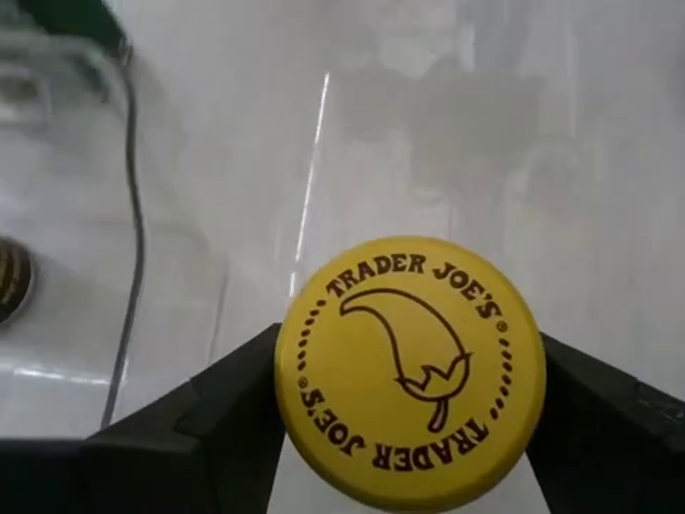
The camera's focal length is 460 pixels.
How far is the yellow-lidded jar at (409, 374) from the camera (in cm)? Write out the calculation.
Physical size ≈ 4.6 cm
Edge pixels: (276, 374), (544, 374)
Size in the image = 544 - 276 = 268 px
Depth = focal length · physical size / size in the image = 460 · 4.6 / 268 = 7.9 cm
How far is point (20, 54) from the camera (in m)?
0.227
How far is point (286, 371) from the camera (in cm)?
8.2
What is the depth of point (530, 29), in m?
0.266
